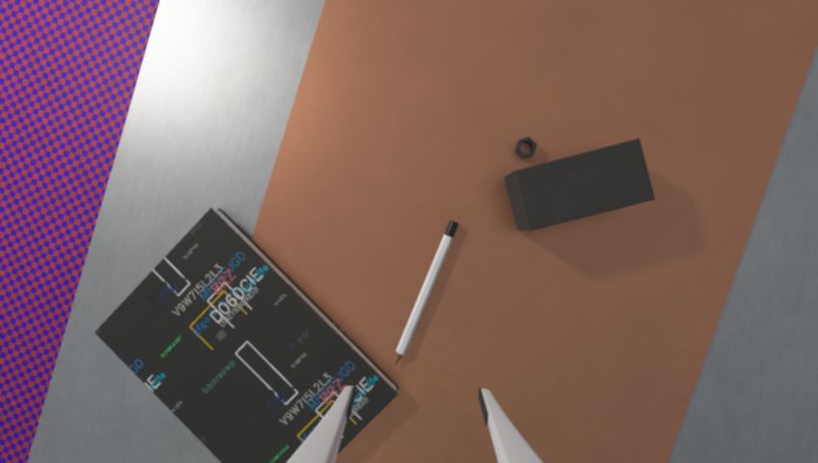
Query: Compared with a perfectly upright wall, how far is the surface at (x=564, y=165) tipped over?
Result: 90 degrees
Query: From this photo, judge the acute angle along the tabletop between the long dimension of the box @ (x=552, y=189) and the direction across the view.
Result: 14 degrees
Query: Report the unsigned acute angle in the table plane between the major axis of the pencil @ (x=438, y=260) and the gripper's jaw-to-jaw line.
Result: 69 degrees
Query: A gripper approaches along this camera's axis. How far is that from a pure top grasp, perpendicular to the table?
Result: 4 degrees
